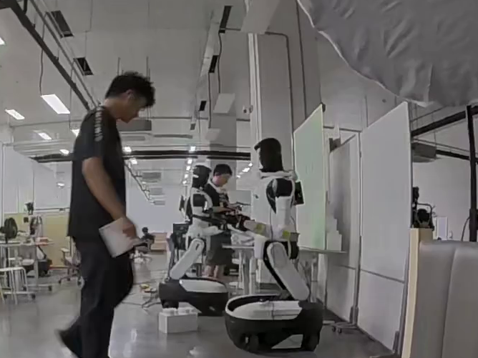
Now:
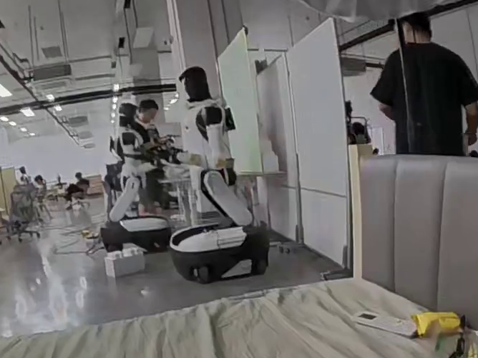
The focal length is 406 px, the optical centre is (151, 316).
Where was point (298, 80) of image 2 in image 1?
[368, 161]
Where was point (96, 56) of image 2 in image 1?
[177, 115]
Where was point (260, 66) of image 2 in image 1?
[334, 144]
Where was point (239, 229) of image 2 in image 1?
[295, 302]
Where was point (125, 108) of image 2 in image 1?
[199, 170]
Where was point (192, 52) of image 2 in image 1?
[269, 123]
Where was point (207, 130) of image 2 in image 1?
[275, 201]
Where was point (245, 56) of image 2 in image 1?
[320, 133]
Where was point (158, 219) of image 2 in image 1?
[217, 283]
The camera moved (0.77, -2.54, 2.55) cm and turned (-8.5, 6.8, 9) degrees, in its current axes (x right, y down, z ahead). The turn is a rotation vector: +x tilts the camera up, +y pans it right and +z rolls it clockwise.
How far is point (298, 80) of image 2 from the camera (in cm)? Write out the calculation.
In image 1: (368, 161)
Lens distortion: too large to triangulate
Estimated depth ≈ 279.4 cm
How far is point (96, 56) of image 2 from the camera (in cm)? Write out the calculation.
In image 1: (177, 115)
Lens distortion: too large to triangulate
Estimated depth ≈ 662.0 cm
